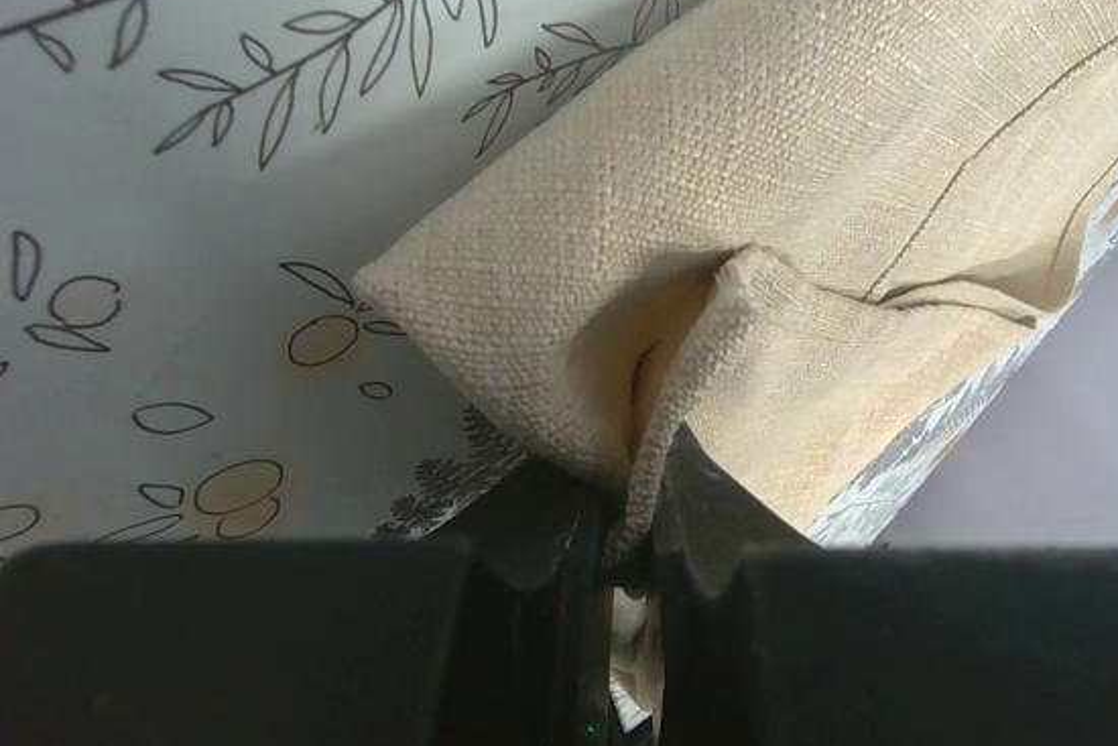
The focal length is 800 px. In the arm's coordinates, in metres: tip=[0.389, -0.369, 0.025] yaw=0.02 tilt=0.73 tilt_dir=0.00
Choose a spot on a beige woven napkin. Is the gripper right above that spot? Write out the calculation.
Beige woven napkin: pixel (816, 206)
Where the gripper would land: (620, 395)
Offset right in the image ≈ 0.034 m
Offset up in the image ≈ 0.035 m
Image right, in the arm's axes = (cos(yaw), sin(yaw)) = (cos(0.02), sin(0.02)) = (1.000, 0.020)
Image up, in the arm's axes = (-sin(yaw), cos(yaw)) = (-0.020, 1.000)
Move = offset right × image right + offset up × image up = 0.034 × (1.000, 0.020) + 0.035 × (-0.020, 1.000) = (0.033, 0.036) m
Target = tip + move = (0.389, -0.369) + (0.033, 0.036) = (0.422, -0.333) m
Length of the move = √(0.033² + 0.036²) = 0.049 m
Lined up (within 0.02 m)? 0.049 ≥ 0.02, so no
